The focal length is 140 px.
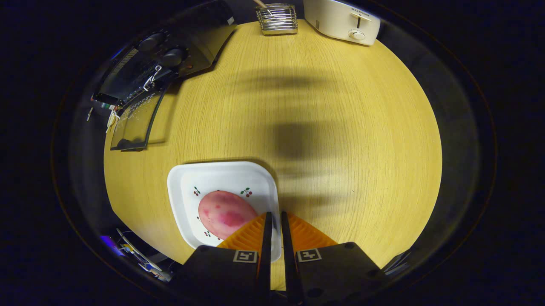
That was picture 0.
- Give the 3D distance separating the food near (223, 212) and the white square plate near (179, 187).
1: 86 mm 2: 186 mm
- 1: 86 mm
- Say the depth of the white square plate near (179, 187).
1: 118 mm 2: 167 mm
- 2: 167 mm
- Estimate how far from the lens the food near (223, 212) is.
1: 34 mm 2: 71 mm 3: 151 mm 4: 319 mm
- 3: 151 mm
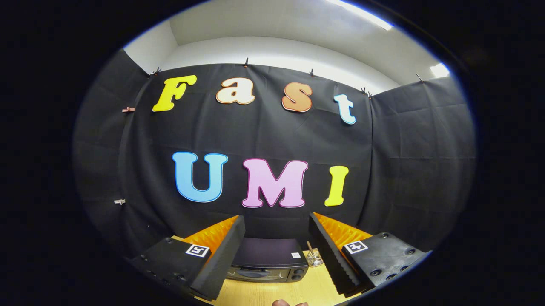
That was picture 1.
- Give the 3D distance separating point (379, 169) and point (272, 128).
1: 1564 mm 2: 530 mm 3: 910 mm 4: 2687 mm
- 3: 910 mm
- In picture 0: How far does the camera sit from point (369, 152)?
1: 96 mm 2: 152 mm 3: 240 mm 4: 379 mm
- 2: 152 mm
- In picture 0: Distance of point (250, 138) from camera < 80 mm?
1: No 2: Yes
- 1: No
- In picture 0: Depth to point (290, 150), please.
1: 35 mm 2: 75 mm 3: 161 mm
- 3: 161 mm
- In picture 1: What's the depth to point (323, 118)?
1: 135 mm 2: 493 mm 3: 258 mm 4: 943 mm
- 4: 943 mm
